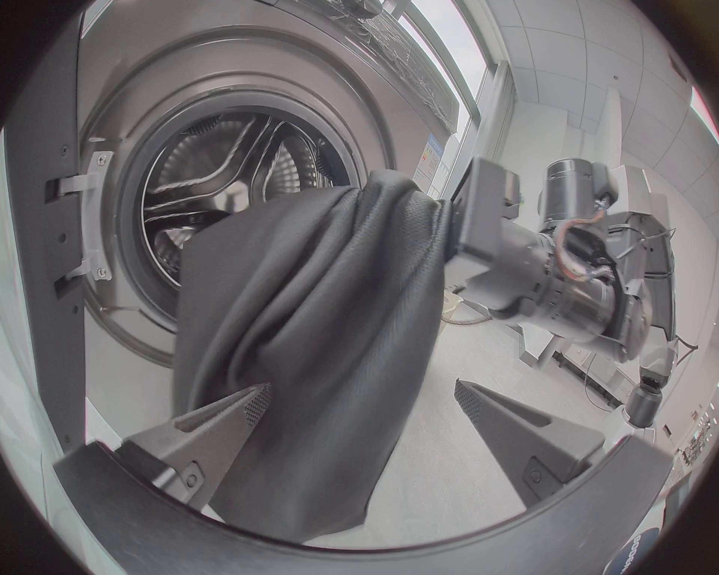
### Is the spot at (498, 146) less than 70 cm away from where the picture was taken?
Nope.

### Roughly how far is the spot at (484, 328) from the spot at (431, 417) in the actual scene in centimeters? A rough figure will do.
The estimated distance from the spot at (431, 417) to the spot at (484, 328) is 149 cm.

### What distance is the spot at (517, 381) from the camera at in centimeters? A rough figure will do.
From the lens, the spot at (517, 381) is about 97 cm away.

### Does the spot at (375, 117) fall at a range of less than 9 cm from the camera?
Nope.

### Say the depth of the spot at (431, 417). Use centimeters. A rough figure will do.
The camera is separated from the spot at (431, 417) by 58 cm.

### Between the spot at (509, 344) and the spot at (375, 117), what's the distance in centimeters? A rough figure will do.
The direct distance between the spot at (509, 344) and the spot at (375, 117) works out to 210 cm.

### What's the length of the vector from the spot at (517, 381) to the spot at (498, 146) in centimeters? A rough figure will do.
The direct distance between the spot at (517, 381) and the spot at (498, 146) works out to 230 cm.

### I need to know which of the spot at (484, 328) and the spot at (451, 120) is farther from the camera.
Between the spot at (484, 328) and the spot at (451, 120), the object deeper in the scene is the spot at (484, 328).

